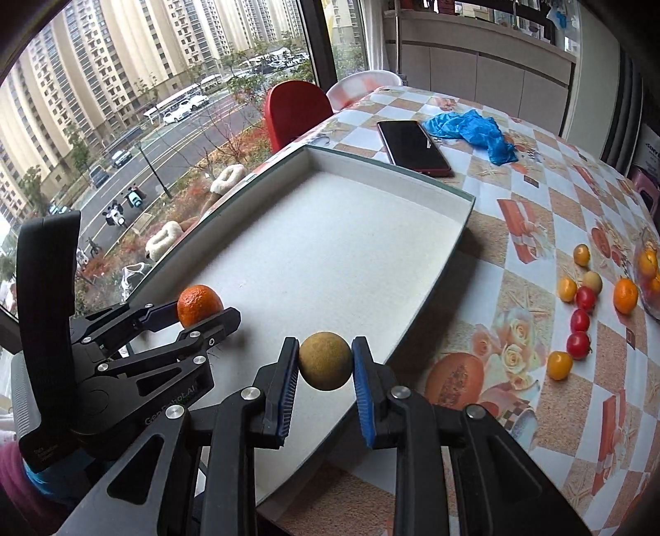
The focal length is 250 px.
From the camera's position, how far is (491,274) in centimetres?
18.5

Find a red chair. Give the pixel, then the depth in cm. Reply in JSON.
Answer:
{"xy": [295, 109], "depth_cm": 80.3}

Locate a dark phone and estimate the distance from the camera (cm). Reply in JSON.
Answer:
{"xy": [412, 146], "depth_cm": 29.7}

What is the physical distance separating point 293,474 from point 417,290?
16.1cm

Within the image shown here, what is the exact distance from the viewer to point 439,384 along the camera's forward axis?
149 millimetres

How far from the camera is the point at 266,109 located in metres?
0.743

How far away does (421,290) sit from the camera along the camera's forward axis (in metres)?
0.188

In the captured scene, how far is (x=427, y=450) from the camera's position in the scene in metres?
0.052

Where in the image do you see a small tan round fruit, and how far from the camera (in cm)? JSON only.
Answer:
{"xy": [325, 361], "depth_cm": 10.4}

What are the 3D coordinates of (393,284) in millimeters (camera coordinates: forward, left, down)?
(194, -55, 2)

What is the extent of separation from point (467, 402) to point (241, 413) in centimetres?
14.7

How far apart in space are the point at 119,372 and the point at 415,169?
0.330 m

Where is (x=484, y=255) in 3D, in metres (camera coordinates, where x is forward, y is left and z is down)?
(0.197, -0.146, -0.025)

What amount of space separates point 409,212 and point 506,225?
0.358 feet

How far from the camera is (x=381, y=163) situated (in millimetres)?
238

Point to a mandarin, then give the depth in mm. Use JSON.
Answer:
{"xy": [199, 304], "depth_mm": 164}

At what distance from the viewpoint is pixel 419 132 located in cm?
31.8

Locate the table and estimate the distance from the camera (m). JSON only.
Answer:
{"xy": [515, 230], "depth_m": 0.205}

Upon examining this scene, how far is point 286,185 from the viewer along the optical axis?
0.291 metres

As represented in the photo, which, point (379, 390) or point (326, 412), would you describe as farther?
point (326, 412)

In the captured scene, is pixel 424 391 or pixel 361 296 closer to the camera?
pixel 424 391

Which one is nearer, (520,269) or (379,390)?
(379,390)
